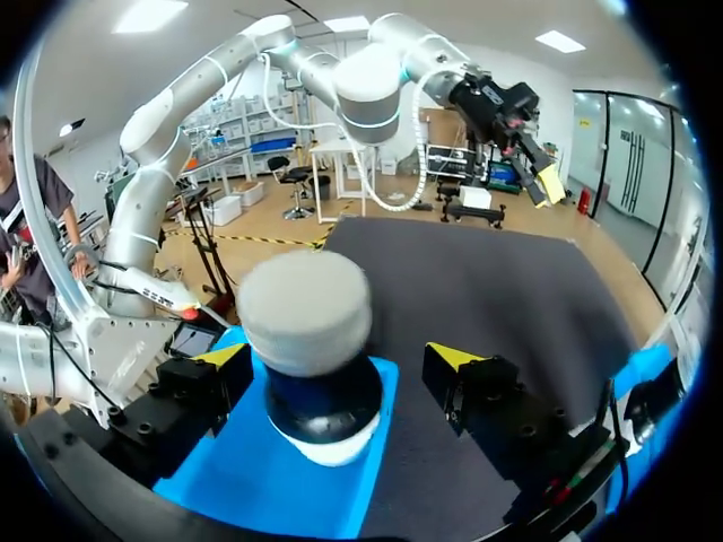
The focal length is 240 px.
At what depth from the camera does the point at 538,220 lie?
7.266ft

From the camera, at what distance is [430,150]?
312.1 centimetres

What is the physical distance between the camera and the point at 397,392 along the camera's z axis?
228mm

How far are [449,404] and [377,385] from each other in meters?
0.038

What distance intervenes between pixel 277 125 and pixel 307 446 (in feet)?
14.548

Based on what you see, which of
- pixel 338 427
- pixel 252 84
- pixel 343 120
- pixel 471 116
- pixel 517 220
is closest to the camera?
pixel 338 427

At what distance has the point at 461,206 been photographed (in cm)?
211.2

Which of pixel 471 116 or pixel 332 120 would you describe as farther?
pixel 332 120

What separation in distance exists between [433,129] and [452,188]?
1367 mm

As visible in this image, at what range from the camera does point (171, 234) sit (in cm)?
245.6

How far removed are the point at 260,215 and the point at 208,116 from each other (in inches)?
129.78

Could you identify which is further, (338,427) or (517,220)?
(517,220)

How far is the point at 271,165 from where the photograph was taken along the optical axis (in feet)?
7.269

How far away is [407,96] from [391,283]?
3967 mm

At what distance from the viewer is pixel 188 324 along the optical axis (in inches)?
32.14

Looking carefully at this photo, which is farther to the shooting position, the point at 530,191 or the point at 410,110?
the point at 410,110

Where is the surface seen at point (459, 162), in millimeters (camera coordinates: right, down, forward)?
(1533, -1418, 2843)

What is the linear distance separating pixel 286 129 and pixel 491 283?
4246 millimetres

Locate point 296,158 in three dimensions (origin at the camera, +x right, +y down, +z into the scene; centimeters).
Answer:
(-87.0, -177.6, 367.7)

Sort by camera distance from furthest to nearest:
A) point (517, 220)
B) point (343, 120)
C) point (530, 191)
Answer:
point (517, 220) > point (343, 120) > point (530, 191)

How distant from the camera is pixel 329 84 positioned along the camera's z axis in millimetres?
344

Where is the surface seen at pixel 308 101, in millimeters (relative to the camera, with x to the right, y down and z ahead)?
(-663, -2749, 3304)

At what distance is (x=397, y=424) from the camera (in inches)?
7.80
